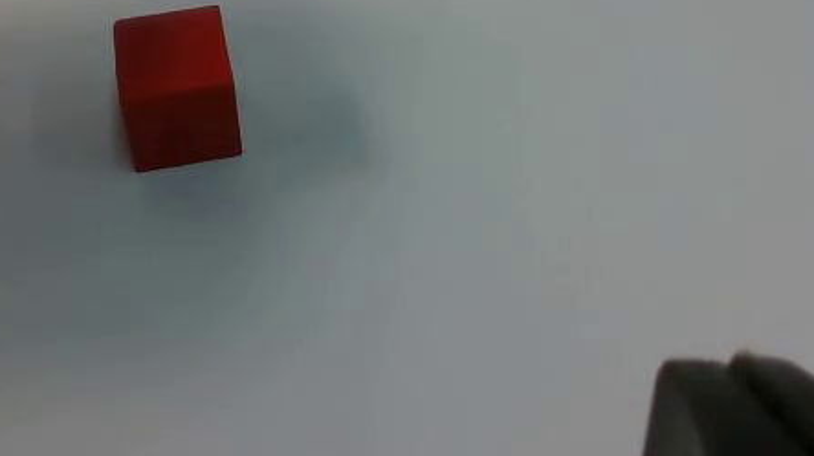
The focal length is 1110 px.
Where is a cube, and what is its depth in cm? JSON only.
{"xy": [178, 94], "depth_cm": 46.1}
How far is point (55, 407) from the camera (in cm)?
42.4
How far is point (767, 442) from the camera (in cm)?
9.9
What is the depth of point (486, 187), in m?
0.49
